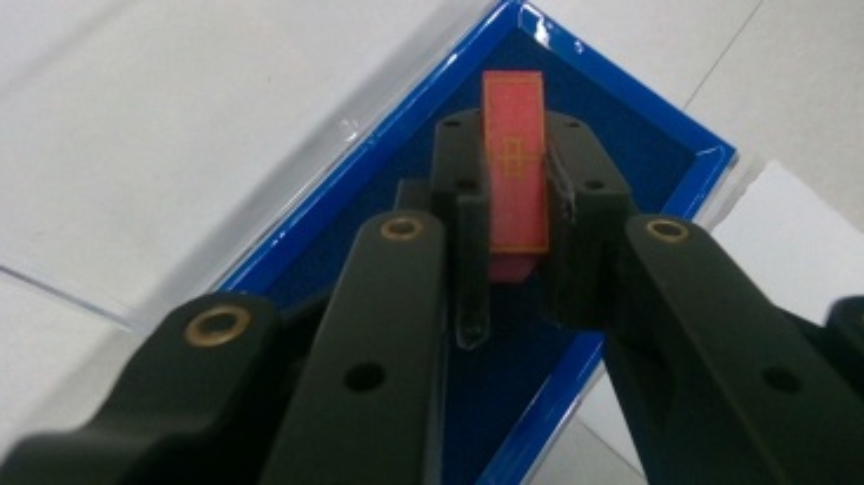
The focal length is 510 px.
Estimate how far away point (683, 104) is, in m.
0.169
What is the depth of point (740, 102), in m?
0.172
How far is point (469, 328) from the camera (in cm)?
9.1
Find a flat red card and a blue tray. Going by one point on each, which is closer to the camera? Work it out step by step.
Flat red card: at (514, 163), depth ≈ 10.2 cm
Blue tray: at (632, 114), depth ≈ 15.0 cm
Comparison: 10.2 < 15.0
Answer: flat red card
